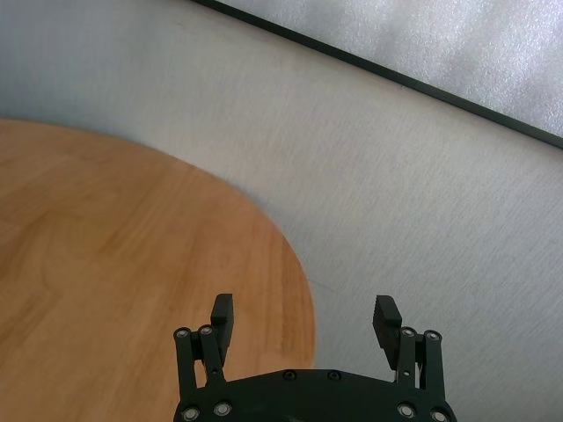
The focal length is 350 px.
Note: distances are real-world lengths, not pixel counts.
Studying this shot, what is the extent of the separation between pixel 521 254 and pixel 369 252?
0.22 meters

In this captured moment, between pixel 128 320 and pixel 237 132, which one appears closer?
pixel 128 320

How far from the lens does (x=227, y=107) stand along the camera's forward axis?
1.772 feet

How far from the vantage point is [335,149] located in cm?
52.2

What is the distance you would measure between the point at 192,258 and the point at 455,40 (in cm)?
40.3

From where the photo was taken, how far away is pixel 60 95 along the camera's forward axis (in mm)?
609

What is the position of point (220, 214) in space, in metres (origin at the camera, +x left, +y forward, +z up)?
(0.086, 0.488, -0.003)

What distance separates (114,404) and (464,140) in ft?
1.61

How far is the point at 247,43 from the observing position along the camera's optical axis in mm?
494

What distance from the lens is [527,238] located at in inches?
19.72

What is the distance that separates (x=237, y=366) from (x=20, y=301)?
0.599ft

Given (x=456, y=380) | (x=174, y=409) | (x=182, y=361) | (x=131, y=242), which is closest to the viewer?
(x=182, y=361)

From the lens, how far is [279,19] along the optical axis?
45.3 centimetres

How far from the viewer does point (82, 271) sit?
32.3 cm

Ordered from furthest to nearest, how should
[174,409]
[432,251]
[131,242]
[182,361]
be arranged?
[432,251] > [131,242] > [174,409] > [182,361]

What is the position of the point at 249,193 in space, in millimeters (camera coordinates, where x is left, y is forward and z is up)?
(54, 589, 33)

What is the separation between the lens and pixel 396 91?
469mm

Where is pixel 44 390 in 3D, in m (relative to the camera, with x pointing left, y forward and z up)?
(0.157, 0.227, -0.118)

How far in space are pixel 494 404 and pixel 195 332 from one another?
719 millimetres

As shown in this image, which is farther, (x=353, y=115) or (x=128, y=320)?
(x=353, y=115)

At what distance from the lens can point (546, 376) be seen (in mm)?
581

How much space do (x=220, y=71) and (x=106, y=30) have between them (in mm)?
200

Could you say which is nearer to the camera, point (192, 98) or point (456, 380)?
point (192, 98)
